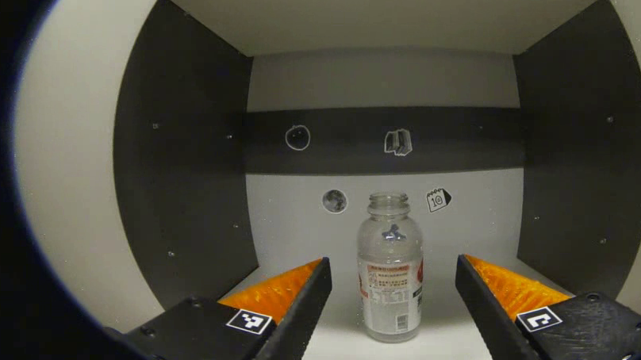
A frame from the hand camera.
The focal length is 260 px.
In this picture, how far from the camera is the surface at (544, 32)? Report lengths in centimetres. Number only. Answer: 19.1
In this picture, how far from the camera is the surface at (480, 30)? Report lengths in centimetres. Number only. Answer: 24.3
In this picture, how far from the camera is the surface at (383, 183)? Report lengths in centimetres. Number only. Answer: 38.5
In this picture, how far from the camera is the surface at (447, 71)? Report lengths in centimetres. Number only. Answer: 33.5
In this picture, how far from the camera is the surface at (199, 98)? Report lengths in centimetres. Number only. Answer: 29.0
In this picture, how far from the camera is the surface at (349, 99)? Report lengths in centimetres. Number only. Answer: 37.6
